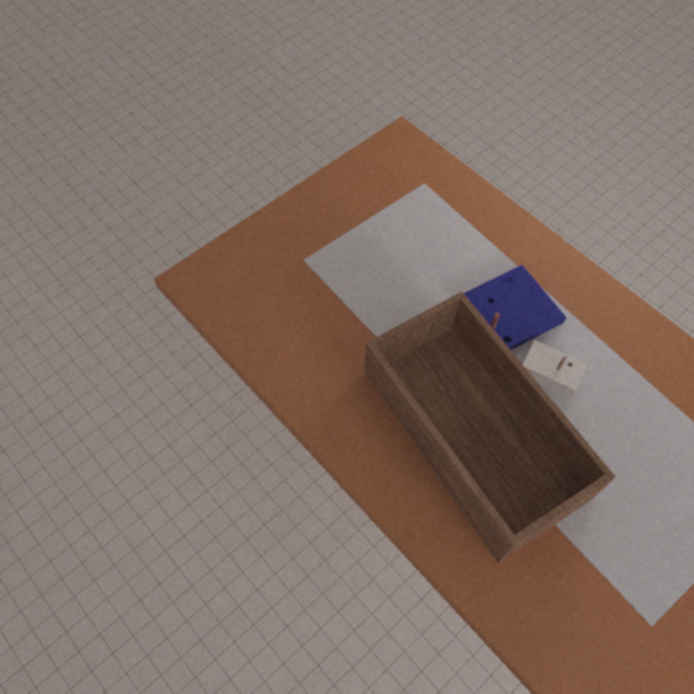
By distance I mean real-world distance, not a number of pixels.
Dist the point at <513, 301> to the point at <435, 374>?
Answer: approximately 17 cm
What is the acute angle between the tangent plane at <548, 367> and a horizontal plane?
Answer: approximately 0°
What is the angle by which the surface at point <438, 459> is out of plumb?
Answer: approximately 0°
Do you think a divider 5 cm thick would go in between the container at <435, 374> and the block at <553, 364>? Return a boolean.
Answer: false
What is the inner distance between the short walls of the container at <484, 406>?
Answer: approximately 28 cm
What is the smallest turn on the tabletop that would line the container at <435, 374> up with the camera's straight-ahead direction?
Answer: approximately 32°
